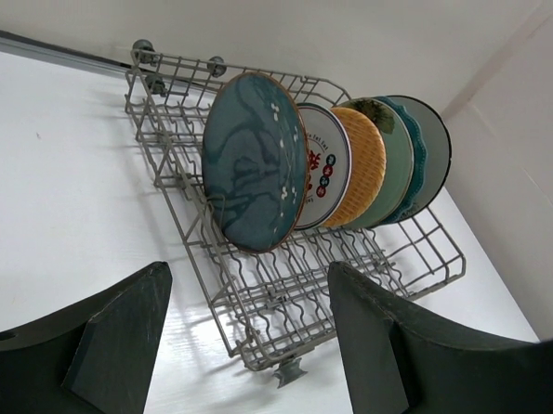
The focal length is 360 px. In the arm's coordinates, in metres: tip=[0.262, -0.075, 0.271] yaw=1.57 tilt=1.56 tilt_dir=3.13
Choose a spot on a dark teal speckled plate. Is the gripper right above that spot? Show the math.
Dark teal speckled plate: pixel (252, 160)
Where the gripper would land: (131, 404)
Error right in the image ≈ 0.066 m
Error up in the image ≈ 0.247 m
Image right, in the arm's axes = (cos(yaw), sin(yaw)) = (cos(1.57), sin(1.57)) = (0.001, 1.000)
Image up, in the arm's axes = (-sin(yaw), cos(yaw)) = (-1.000, 0.001)
Move = error right · image right + error up · image up = 0.066 · (0.001, 1.000) + 0.247 · (-1.000, 0.001) = (-0.247, 0.066) m
Goal = tip + move = (0.262, -0.075) + (-0.247, 0.066) = (0.015, -0.009) m
Distance to move = √((-0.247)² + 0.066²) = 0.256 m
Lined up (within 0.02 m)? 0.256 ≥ 0.02, so no
